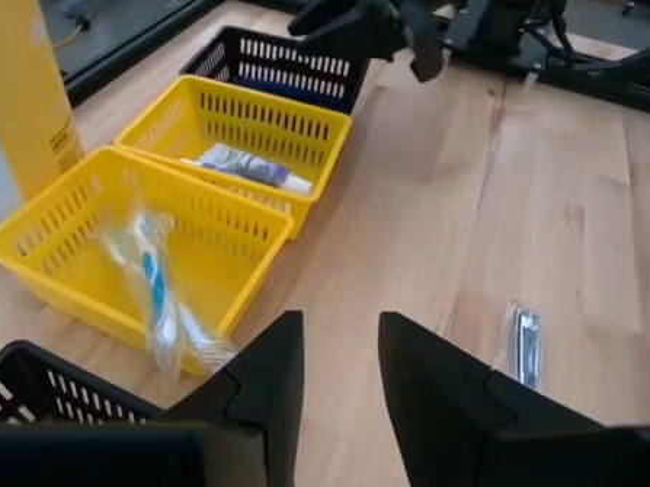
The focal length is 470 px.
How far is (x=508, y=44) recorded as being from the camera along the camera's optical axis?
59.0 cm

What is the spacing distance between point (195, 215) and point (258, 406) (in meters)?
0.28

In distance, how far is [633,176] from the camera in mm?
489

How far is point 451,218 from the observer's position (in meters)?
0.41

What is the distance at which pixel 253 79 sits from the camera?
50.4 cm

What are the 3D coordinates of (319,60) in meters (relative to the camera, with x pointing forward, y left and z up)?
(0.481, 0.007, 0.186)

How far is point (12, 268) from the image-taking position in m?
0.25

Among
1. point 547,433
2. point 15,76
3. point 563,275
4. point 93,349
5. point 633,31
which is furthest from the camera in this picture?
point 633,31

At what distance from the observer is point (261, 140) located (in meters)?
0.42

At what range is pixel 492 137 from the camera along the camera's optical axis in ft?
1.65

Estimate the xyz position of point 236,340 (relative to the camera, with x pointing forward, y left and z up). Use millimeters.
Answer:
(301, 58, -63)

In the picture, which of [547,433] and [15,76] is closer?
[547,433]

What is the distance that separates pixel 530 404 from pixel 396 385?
31 mm

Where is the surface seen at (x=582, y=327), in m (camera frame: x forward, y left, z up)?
(0.348, -0.186, -0.061)

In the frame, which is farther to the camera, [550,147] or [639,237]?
[550,147]

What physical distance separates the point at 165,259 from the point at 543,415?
24.1 cm

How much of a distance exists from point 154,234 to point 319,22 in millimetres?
253

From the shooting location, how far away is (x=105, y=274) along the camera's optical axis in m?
0.32

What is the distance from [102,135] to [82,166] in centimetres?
12.6

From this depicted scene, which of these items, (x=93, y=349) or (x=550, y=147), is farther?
(x=550, y=147)

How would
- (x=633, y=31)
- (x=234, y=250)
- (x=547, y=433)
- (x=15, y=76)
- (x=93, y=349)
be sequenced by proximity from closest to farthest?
(x=547, y=433) < (x=15, y=76) < (x=93, y=349) < (x=234, y=250) < (x=633, y=31)

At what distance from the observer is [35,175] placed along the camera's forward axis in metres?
0.29

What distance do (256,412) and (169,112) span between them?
37.3 centimetres
